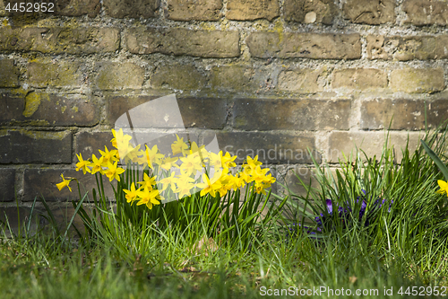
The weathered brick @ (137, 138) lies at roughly 71 centimeters from the camera.
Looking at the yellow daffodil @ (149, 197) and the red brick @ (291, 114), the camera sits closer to the yellow daffodil.
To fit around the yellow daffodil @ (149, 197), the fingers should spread 4 centimeters.
